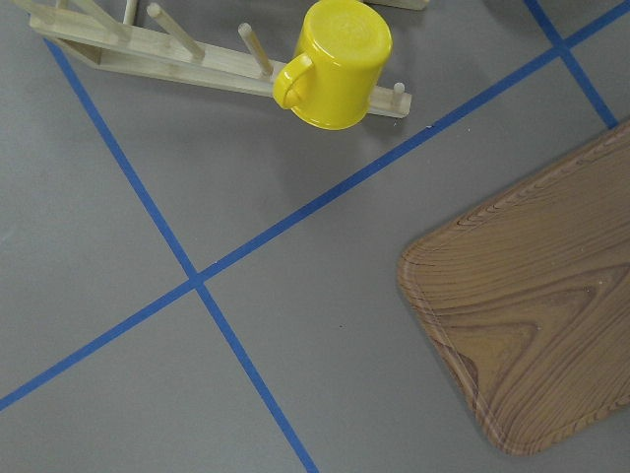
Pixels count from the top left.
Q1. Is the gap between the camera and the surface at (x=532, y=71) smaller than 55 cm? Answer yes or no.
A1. Yes

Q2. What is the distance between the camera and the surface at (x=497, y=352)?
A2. 40.4 cm

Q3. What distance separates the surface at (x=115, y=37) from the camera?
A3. 36.0 cm

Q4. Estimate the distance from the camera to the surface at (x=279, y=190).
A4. 43.3 cm

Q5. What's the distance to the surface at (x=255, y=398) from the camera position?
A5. 43.8 cm

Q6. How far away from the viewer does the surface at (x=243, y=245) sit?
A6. 43.7 cm

